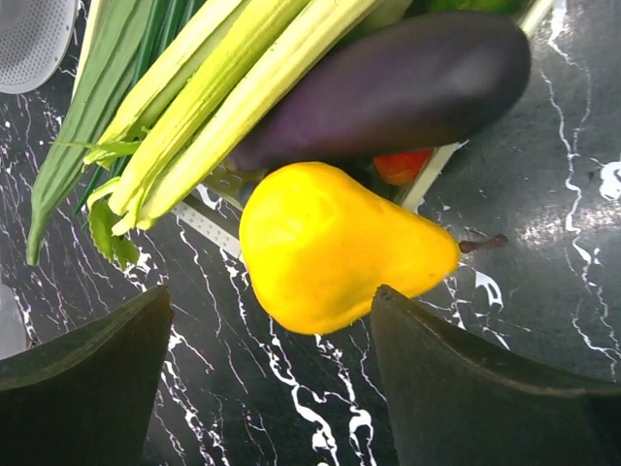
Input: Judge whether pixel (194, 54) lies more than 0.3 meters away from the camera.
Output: No
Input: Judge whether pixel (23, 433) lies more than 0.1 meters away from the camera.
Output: No
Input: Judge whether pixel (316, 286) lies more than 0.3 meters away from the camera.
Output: No
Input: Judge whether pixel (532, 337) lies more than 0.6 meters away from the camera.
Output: No
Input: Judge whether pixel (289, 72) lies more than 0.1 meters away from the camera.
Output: Yes
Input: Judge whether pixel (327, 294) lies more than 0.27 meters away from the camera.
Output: No
